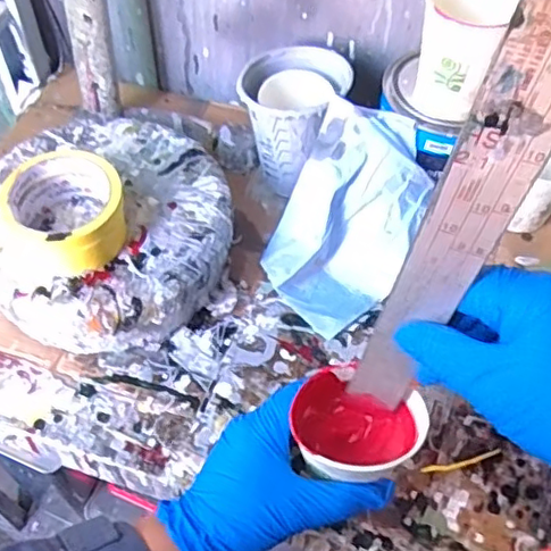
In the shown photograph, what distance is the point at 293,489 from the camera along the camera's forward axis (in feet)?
1.31

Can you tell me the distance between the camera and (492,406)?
300 millimetres

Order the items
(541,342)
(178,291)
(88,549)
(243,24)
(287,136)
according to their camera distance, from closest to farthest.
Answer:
1. (541,342)
2. (88,549)
3. (178,291)
4. (287,136)
5. (243,24)

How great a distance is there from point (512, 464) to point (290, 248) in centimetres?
24.8

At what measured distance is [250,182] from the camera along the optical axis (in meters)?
0.68

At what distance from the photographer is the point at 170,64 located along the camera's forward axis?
0.72 meters

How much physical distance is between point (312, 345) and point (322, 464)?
18.7cm

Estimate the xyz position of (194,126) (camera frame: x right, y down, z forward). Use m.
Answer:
(-0.083, -0.151, 0.684)

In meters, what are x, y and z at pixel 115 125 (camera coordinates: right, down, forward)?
(-0.149, -0.139, 0.620)

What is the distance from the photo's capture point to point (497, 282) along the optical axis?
0.30m

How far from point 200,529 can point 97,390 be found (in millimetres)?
195

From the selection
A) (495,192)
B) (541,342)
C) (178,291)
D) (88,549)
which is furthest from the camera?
(178,291)

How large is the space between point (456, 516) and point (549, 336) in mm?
253

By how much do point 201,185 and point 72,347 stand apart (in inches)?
6.90

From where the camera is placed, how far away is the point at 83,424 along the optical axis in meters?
0.53

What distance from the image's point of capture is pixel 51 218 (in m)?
0.55

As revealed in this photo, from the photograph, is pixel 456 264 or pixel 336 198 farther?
pixel 336 198

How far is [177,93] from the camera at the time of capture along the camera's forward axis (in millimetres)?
751

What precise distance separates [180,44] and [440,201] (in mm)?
497

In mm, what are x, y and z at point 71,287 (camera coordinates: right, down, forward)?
(-160, 10, 515)

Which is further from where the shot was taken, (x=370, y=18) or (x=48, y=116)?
(x=48, y=116)

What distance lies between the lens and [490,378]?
301 mm

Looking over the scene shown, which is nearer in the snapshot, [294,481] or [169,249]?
[294,481]
